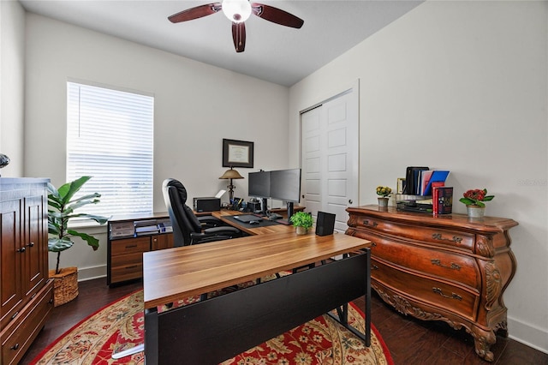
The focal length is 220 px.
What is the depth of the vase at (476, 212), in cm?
173.4
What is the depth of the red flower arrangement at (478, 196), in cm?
173.4
